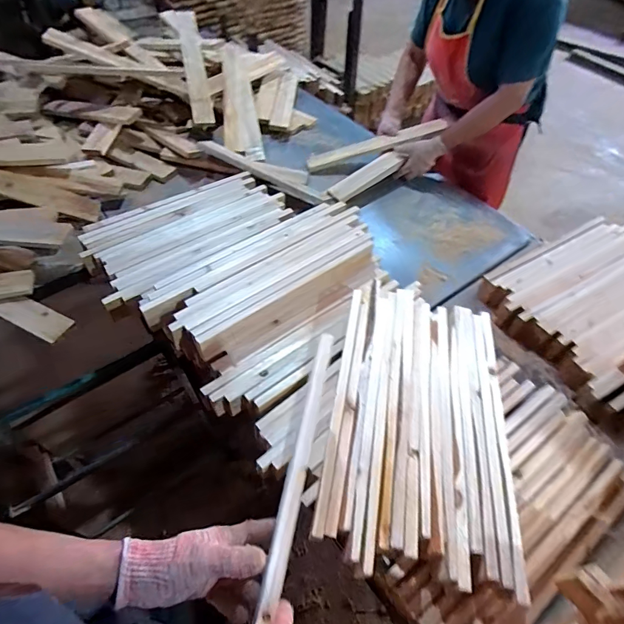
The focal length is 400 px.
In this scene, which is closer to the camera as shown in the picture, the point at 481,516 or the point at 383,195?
the point at 481,516

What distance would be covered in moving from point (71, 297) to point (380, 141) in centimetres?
151.0

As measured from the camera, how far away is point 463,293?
1.05m

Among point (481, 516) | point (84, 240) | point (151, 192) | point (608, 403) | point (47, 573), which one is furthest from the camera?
point (151, 192)

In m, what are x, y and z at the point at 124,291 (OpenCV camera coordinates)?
(-0.423, -0.046, 0.911)

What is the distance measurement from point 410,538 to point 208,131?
54.10 inches

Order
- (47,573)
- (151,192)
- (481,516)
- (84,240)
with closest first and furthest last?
(47,573) → (481,516) → (84,240) → (151,192)

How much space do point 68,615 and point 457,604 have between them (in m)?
0.52

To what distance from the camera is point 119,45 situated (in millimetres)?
1429

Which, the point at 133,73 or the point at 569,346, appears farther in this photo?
the point at 133,73

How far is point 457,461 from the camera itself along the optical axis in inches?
25.27

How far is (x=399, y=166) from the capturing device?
4.248 feet

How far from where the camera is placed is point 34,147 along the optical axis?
1.17m

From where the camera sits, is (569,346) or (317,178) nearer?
(569,346)

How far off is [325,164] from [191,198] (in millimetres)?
469

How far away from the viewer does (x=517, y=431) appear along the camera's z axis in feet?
2.49

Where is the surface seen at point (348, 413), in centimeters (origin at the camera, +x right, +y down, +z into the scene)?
(6.3, 17.7, 68.3)

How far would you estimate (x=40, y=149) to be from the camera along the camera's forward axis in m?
1.17

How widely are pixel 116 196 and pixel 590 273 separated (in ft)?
4.35

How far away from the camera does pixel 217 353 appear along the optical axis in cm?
81.2

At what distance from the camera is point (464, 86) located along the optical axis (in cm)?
129.7

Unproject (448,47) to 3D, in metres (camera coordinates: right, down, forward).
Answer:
(0.410, -0.790, 1.223)

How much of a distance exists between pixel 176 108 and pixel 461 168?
105.5cm
